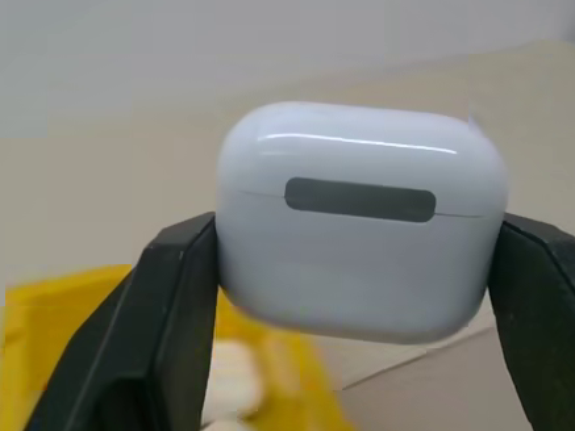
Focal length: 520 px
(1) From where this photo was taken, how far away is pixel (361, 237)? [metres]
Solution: 0.087 metres
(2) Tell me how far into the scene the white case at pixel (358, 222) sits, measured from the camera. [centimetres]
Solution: 8.6 centimetres
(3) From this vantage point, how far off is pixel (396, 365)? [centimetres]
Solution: 29.2 centimetres
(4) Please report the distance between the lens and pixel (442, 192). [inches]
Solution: 3.2 inches
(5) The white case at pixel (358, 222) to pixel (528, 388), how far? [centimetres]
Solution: 3.7 centimetres
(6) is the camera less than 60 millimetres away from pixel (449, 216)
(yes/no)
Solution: No
